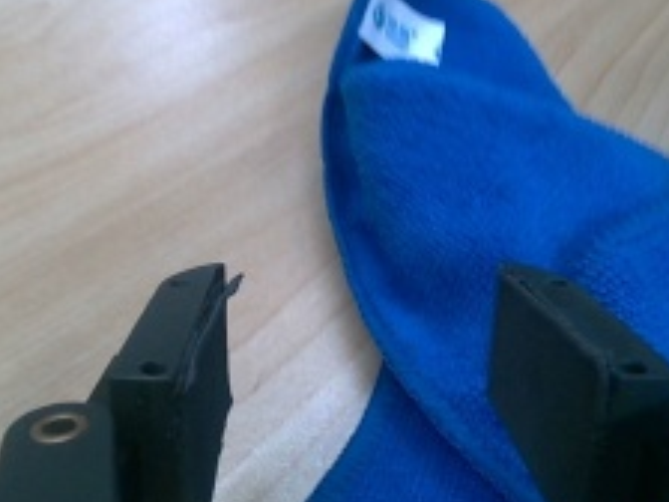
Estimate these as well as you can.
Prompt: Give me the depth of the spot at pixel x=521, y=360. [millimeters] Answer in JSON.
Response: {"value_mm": 92}

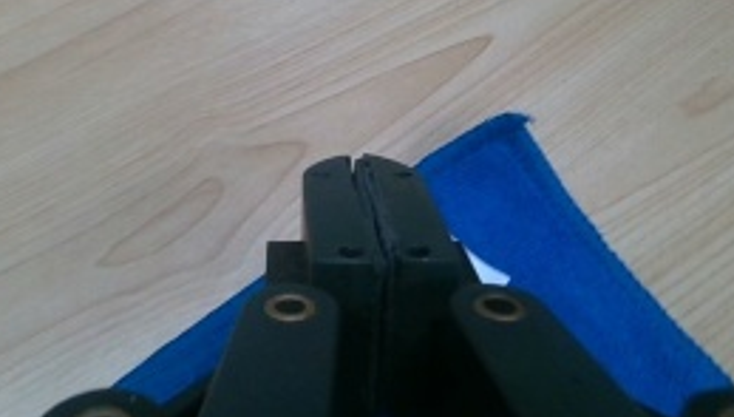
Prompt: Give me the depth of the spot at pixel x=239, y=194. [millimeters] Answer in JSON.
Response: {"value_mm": 158}

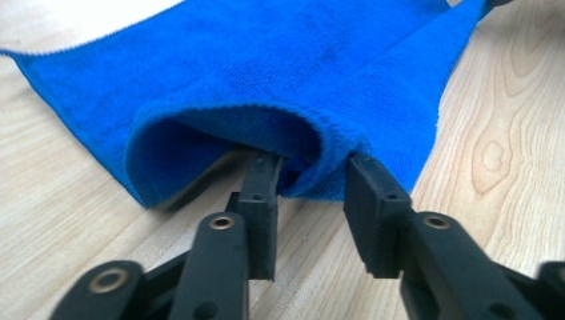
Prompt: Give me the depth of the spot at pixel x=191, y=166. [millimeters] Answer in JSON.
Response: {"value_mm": 124}

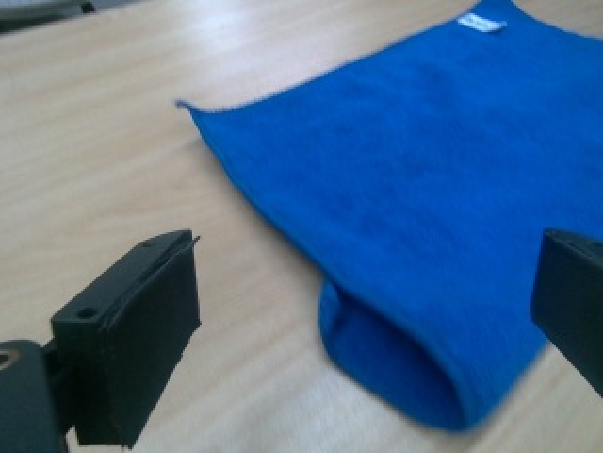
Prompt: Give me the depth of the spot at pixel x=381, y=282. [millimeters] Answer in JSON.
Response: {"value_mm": 174}

